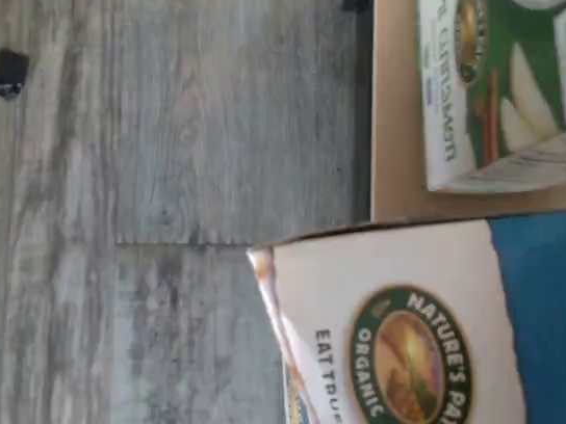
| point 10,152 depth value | 433 mm |
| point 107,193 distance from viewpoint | 431 mm |
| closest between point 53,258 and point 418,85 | point 418,85 |
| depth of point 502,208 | 364 mm |
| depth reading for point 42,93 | 439 mm |
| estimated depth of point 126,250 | 427 mm |
